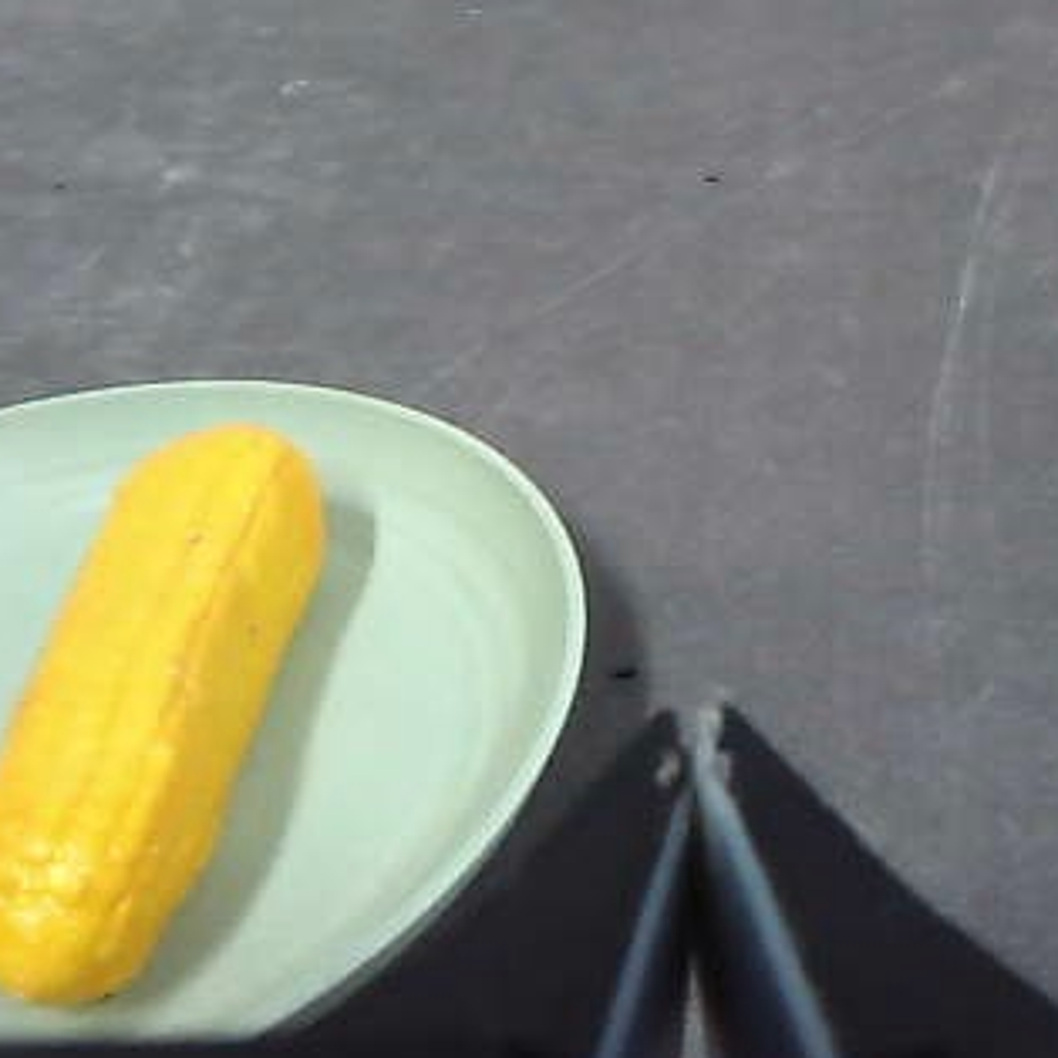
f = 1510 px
Side to side, the width of the corn is about 38 mm.
